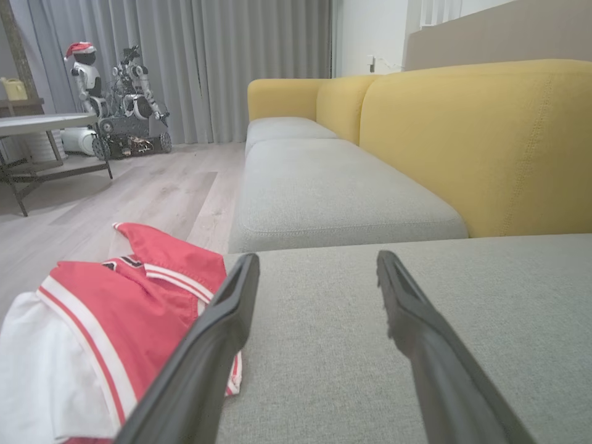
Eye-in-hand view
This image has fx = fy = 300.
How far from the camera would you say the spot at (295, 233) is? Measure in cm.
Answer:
64.6 centimetres.
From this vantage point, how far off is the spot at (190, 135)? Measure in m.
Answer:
3.591 metres.
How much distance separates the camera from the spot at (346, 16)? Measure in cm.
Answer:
276.1 centimetres.
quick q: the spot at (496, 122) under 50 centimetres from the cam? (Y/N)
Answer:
N.
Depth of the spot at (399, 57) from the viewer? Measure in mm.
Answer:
1768 millimetres.
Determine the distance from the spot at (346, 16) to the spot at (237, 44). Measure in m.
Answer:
1.215 metres.
